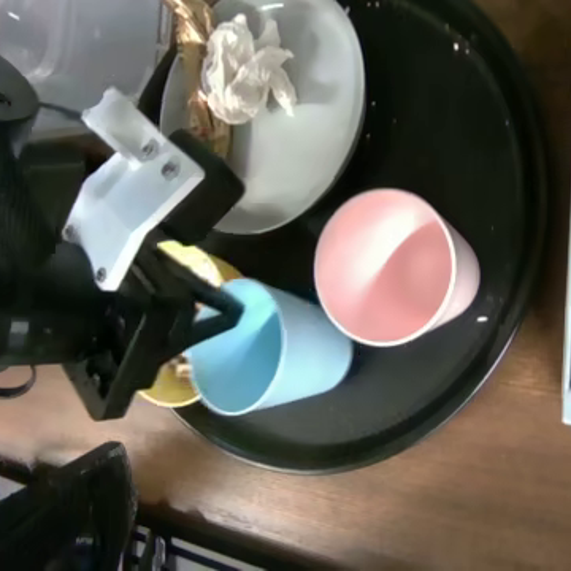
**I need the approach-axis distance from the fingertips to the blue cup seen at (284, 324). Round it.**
Approx. 0.18 meters

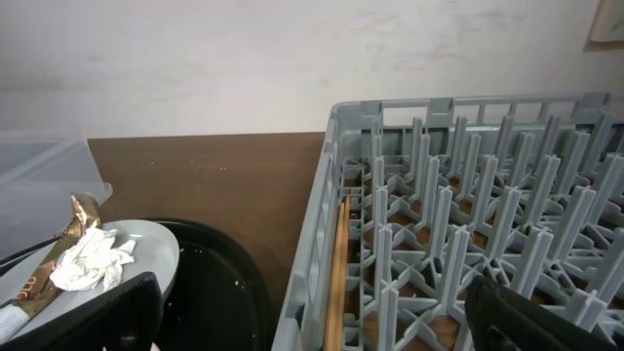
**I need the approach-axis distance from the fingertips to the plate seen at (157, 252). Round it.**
Approx. 0.21 meters

